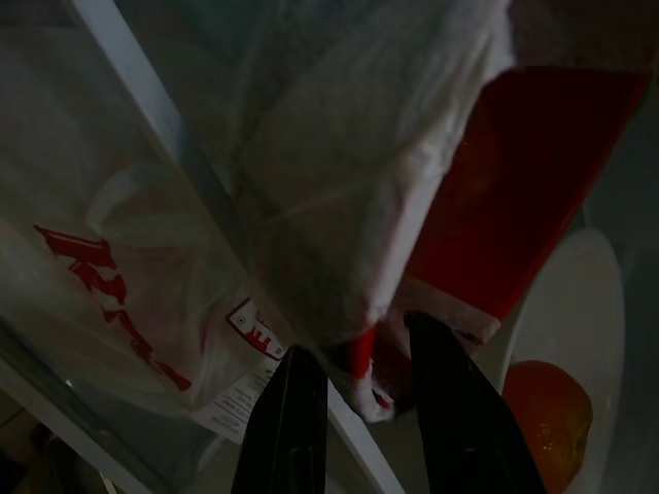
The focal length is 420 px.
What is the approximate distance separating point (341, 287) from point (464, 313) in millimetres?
49

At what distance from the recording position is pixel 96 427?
306 mm

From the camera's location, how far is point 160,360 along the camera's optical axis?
9.45 inches

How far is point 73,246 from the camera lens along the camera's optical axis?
19.9 centimetres

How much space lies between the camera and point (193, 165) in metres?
0.08

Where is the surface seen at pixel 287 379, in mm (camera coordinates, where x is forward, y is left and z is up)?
(80, 8, -26)

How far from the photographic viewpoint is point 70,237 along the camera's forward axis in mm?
196

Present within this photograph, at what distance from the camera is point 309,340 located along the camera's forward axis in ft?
0.27

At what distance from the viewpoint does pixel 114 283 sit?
8.33 inches

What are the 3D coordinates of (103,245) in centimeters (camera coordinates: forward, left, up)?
(19.9, 11.0, -0.1)

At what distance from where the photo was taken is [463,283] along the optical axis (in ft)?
0.37

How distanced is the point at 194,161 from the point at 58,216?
14.8 centimetres

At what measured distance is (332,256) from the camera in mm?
72

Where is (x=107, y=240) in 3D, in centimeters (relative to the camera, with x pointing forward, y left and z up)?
(19.5, 10.5, 0.2)
